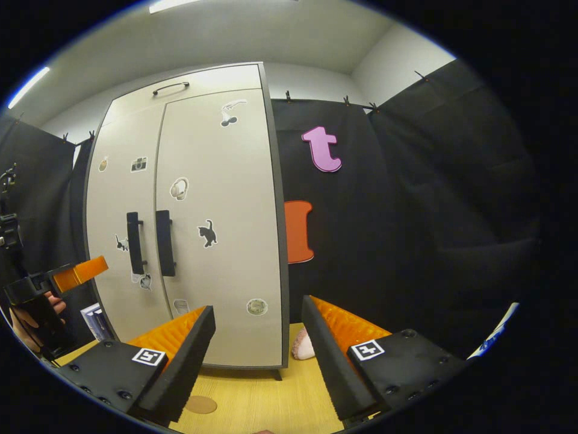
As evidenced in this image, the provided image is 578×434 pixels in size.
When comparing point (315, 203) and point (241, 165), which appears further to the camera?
point (315, 203)

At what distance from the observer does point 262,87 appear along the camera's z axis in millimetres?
405

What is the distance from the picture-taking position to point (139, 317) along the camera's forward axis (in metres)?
0.33

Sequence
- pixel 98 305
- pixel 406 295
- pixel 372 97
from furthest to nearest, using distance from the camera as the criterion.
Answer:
1. pixel 372 97
2. pixel 406 295
3. pixel 98 305

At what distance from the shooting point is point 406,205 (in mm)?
883

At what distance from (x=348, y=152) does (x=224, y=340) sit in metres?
1.05

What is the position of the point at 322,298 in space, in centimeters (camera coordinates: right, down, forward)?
(18.8, 46.9, 90.7)

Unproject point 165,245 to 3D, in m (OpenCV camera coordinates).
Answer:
(-0.241, 0.065, 0.321)

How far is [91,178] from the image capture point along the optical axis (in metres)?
0.31

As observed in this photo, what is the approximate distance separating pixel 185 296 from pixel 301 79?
6.756ft

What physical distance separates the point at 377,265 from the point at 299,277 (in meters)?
0.43

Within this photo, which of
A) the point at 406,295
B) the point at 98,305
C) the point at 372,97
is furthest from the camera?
the point at 372,97

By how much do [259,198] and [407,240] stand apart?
0.87 m

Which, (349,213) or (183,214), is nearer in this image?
(183,214)

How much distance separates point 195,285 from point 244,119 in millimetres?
443

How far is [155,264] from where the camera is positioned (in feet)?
1.12

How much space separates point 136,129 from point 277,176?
417 mm

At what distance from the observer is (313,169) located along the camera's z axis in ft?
2.99

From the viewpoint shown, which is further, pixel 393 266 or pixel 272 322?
pixel 393 266

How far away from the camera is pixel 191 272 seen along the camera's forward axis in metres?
0.36

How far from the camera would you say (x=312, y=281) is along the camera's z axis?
89.6 cm

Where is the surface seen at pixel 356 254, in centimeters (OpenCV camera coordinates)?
(35.1, 21.1, 92.7)

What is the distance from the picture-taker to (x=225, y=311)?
36.8cm
